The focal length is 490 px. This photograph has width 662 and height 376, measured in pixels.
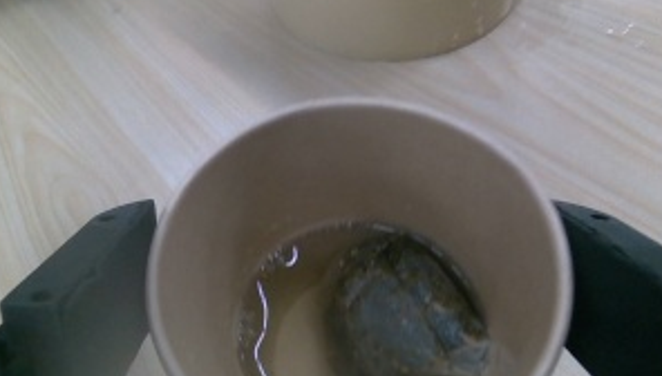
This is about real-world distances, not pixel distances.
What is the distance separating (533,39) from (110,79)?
211 millimetres

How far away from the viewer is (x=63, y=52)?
26.6 cm

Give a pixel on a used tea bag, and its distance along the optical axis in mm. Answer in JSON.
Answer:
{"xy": [403, 321], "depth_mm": 122}

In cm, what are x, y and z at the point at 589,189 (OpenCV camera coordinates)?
(9.6, 0.0, 18.7)

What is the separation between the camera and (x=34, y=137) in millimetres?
229

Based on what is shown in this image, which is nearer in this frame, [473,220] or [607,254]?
[607,254]

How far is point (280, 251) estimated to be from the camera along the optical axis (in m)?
0.13

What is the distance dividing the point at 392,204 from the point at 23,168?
18.7cm

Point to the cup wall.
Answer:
(197,265)

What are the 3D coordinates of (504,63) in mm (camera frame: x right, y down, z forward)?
(79, -57, 228)

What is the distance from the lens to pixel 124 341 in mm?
78

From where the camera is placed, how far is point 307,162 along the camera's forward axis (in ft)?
0.36

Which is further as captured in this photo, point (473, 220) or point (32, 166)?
point (32, 166)

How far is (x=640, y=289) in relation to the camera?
0.07 metres

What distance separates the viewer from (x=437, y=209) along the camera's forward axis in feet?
0.36

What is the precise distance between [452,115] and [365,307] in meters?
0.12

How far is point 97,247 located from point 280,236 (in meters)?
0.06

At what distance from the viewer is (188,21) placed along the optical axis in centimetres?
27.0
